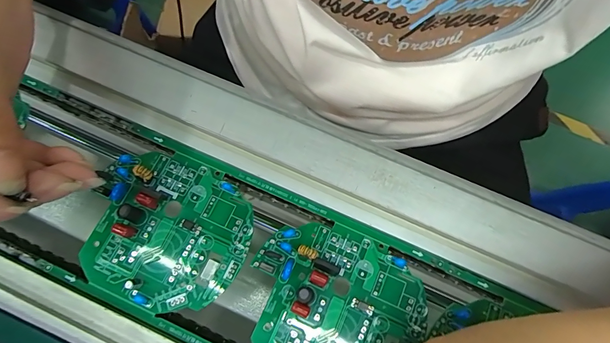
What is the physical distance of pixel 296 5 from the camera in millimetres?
248

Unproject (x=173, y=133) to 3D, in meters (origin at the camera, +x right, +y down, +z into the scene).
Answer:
(-0.080, -0.023, 0.214)

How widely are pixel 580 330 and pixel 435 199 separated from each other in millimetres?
89

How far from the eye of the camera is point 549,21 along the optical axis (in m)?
0.202

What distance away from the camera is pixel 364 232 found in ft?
0.673

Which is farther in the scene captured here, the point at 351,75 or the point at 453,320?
the point at 351,75

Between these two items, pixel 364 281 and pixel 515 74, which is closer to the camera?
pixel 364 281

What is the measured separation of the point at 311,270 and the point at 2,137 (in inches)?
6.01

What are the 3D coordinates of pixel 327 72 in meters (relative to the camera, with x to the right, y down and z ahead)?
(0.017, -0.076, 0.272)

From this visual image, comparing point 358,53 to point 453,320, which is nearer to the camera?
point 453,320

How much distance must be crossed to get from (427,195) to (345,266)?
0.202 feet

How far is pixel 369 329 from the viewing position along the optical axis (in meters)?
0.188

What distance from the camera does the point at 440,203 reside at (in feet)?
0.652

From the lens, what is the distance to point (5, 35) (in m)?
0.160

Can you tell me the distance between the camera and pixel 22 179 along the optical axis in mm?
145

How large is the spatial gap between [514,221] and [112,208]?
0.749 feet

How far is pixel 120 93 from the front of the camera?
0.712 ft

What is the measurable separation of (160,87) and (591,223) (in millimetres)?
1057

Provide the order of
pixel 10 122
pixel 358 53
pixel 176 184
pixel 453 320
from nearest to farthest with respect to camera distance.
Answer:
pixel 10 122
pixel 453 320
pixel 176 184
pixel 358 53

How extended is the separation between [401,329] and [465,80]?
0.552 ft

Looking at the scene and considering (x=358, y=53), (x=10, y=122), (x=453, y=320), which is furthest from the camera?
(x=358, y=53)

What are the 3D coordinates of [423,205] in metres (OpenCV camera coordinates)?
(0.067, 0.019, 0.199)

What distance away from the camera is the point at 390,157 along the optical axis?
20.7cm
